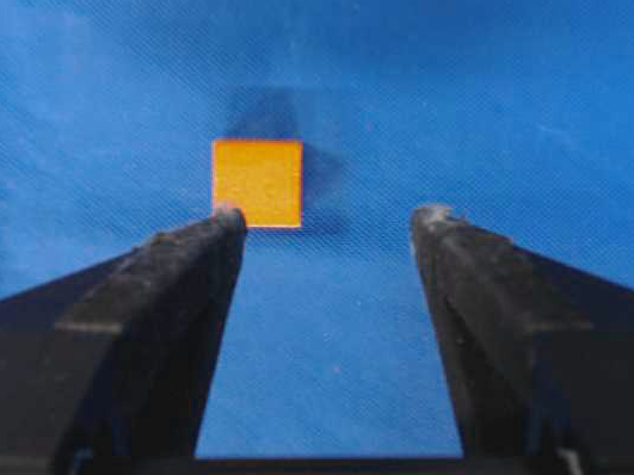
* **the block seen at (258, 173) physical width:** 2.5 cm.
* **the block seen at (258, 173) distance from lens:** 21.9 cm.
